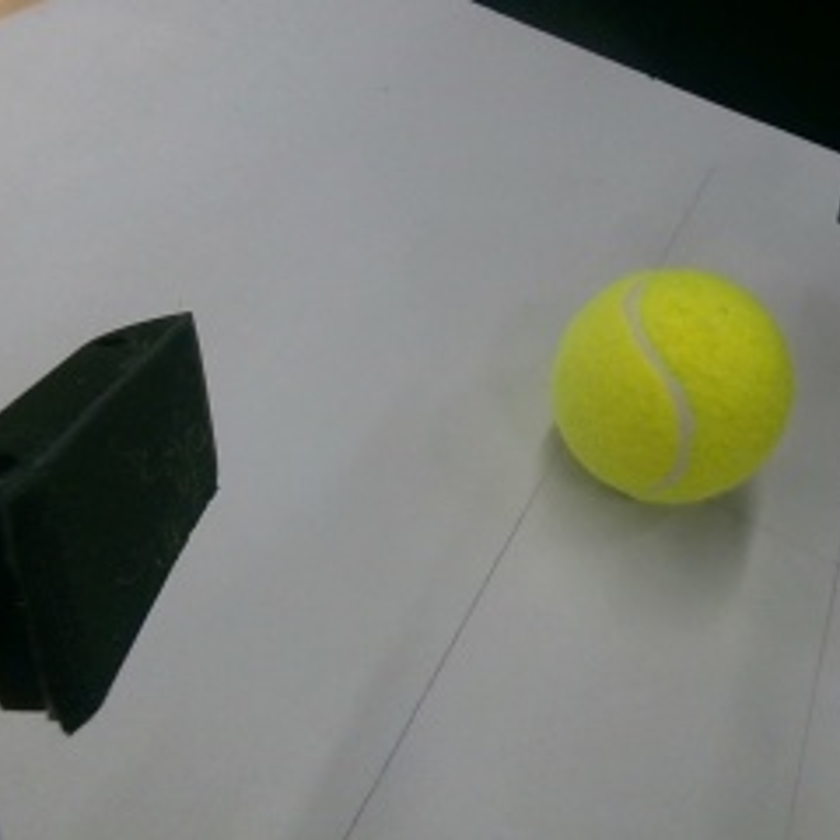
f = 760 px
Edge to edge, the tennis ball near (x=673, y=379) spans 62 mm.
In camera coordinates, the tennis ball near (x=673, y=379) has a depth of 188 mm.
